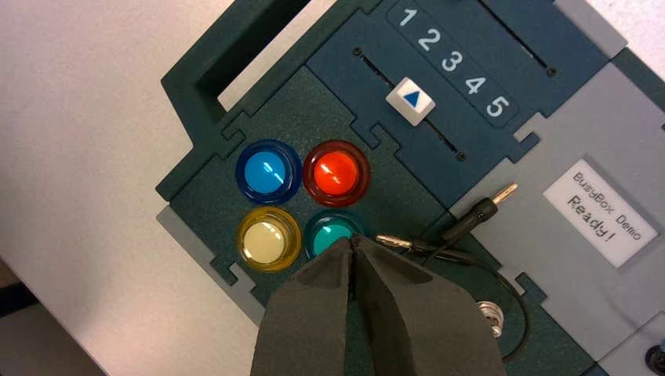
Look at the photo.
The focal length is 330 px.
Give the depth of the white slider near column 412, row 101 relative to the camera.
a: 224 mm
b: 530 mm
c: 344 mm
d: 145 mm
d: 145 mm
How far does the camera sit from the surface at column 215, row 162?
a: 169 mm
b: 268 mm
a: 169 mm
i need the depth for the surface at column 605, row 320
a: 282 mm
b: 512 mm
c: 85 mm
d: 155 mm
d: 155 mm
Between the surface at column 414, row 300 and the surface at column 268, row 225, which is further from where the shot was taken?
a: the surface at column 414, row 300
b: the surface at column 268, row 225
b: the surface at column 268, row 225
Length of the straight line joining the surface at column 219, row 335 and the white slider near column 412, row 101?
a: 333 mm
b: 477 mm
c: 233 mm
c: 233 mm
